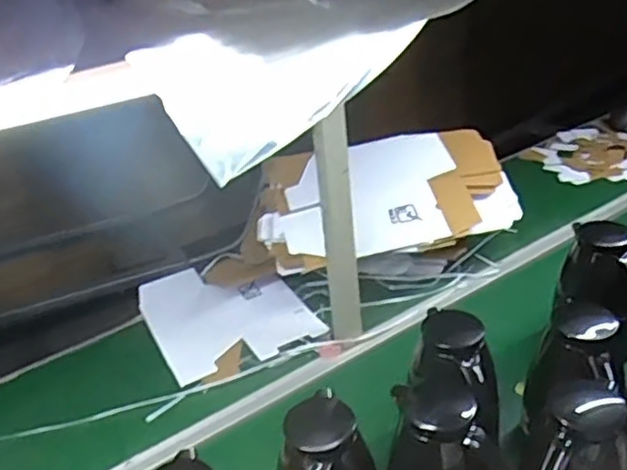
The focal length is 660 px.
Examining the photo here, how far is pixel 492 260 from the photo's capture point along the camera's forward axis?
132.6cm

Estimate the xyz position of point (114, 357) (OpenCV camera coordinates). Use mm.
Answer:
(-362, 223, 1198)

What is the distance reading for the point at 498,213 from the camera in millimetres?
1256

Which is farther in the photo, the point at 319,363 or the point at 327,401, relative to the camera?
the point at 319,363

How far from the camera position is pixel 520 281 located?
1234 mm

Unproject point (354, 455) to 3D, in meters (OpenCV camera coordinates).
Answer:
(0.045, 0.244, 0.728)

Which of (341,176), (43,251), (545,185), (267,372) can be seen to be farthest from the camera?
(43,251)

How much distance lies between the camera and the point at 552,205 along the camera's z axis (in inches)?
63.41

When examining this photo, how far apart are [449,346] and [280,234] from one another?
0.479m

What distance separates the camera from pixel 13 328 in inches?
80.49

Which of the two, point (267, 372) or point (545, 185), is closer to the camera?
point (267, 372)

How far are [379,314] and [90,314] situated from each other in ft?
3.952

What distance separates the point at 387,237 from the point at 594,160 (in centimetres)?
77.4

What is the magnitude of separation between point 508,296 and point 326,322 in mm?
344

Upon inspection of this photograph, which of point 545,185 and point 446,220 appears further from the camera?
point 545,185

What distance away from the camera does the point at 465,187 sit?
1270 millimetres

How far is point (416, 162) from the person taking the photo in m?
1.280

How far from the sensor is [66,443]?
1.012m

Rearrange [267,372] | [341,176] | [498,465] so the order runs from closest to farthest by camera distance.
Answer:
[498,465]
[341,176]
[267,372]

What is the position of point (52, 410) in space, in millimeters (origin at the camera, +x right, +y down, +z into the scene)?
(-439, 295, 1106)

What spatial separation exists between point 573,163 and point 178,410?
1.176 metres

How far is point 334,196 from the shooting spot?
1033 mm

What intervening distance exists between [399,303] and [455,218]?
0.626ft
